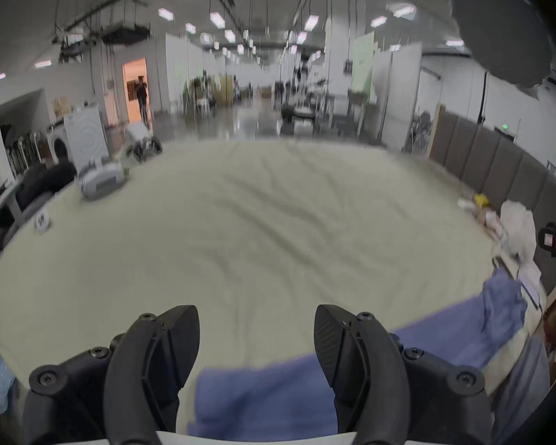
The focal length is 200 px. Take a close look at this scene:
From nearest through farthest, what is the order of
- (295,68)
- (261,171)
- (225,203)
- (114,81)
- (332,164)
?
(225,203)
(261,171)
(332,164)
(295,68)
(114,81)

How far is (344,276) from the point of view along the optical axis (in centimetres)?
32.4

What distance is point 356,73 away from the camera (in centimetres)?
317.3

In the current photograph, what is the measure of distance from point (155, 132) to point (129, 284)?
4.809 meters

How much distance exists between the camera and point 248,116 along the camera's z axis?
4551mm

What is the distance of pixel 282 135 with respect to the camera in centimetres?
315.5

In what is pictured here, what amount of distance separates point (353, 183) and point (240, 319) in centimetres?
53.9

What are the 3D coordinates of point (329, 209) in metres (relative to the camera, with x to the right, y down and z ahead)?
(0.127, -0.032, 0.481)

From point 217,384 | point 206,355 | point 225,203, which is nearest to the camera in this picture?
point 217,384

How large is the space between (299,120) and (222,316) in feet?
12.989

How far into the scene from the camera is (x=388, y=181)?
674 mm

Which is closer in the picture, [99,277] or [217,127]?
[99,277]

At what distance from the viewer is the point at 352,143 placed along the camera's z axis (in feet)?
10.132

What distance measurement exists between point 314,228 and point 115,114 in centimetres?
783.4

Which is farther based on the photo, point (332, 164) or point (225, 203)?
point (332, 164)

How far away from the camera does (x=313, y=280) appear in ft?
1.029

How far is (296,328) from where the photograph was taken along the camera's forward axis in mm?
247

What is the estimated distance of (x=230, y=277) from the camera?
0.303 metres

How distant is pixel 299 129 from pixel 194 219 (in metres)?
3.248

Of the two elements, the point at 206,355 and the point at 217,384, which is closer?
the point at 217,384

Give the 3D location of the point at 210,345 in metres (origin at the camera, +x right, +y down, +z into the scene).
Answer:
(-0.084, 0.160, 0.215)

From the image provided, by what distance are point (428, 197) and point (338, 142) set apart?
2750 millimetres

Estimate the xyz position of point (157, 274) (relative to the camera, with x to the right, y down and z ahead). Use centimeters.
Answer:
(-20.2, 9.0, 28.7)
